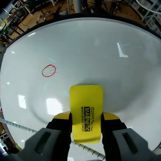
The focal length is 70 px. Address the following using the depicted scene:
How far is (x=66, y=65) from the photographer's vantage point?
13.4cm

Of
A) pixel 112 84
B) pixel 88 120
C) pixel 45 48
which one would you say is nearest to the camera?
pixel 88 120

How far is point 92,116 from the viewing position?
0.092 metres

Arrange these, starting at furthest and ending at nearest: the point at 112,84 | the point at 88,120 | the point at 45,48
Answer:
the point at 45,48 > the point at 112,84 > the point at 88,120

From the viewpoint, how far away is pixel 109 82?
0.399 ft

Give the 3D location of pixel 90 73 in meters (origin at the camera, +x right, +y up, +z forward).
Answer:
(0.018, 0.012, 0.127)

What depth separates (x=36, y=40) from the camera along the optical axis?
6.02 inches

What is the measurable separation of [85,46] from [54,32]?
101 mm

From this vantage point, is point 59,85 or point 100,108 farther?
point 59,85

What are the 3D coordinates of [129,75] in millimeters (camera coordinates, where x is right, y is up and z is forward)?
(99, 10, 117)

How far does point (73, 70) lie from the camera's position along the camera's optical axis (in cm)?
13.1

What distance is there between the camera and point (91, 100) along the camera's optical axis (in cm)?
9.6

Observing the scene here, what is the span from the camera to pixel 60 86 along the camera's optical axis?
0.433ft

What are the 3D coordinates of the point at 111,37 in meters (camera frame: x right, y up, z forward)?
(0.068, 0.099, 0.128)

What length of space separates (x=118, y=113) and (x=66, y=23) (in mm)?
254

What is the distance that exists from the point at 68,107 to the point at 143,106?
17.0 cm

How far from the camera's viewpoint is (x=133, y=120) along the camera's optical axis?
10.6cm

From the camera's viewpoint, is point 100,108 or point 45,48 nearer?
point 100,108

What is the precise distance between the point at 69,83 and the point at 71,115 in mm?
57

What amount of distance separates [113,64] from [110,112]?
9.3 cm

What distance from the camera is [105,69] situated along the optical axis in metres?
0.124

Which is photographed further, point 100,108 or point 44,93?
point 44,93

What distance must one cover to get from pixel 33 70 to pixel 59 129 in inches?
5.68
